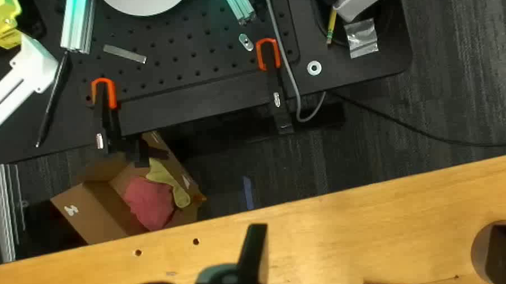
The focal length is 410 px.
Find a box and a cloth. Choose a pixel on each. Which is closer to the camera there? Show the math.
Box: at (90, 204), depth ≈ 98.6 cm
Cloth: at (147, 194), depth ≈ 109.0 cm
Depths: 98.6 < 109.0
Answer: box
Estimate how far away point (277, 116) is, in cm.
55.1
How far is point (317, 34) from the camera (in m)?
0.537
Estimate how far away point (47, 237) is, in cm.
120.2
